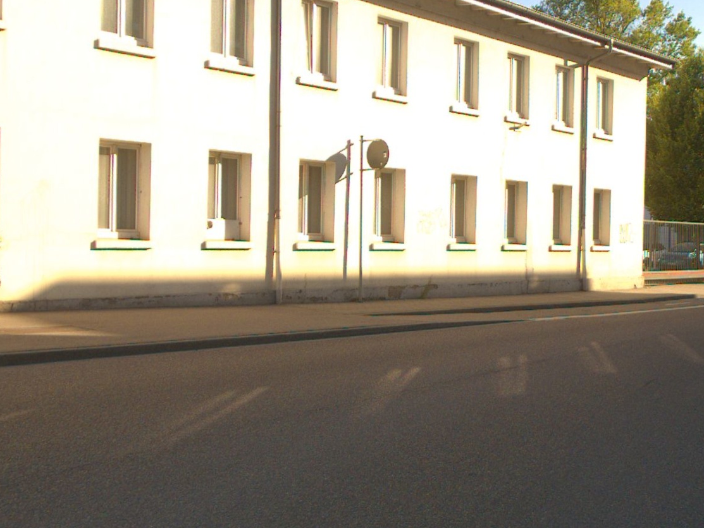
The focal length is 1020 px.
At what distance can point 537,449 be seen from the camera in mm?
7547

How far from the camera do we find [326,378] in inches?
428

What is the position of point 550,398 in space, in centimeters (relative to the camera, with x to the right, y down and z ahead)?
(196, 127, 1003)

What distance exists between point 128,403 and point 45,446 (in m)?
1.75

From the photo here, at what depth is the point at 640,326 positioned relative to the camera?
1783cm

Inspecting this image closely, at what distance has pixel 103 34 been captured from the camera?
53.8ft

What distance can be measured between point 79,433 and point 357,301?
43.7ft

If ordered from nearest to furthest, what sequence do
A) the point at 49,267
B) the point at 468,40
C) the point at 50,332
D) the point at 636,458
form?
the point at 636,458 → the point at 50,332 → the point at 49,267 → the point at 468,40

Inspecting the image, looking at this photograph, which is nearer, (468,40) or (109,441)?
(109,441)

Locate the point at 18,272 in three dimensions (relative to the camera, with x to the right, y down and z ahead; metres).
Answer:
(-4.90, 0.12, 15.45)

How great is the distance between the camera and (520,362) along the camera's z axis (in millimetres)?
12763

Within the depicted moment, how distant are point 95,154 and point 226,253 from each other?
121 inches

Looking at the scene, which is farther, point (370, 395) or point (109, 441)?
point (370, 395)

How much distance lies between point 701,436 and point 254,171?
12.0 m

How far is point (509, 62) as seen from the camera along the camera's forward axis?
2497 cm

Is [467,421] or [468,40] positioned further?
[468,40]

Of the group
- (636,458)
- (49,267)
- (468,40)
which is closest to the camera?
(636,458)

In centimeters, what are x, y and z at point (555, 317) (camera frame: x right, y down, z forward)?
(384, 97, 1915)

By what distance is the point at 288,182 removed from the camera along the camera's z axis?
63.9ft

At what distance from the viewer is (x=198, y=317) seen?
1592cm

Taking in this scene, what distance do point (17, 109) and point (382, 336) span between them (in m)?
6.24

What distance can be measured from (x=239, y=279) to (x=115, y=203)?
8.94 feet

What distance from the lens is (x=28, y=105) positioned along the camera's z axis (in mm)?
15477
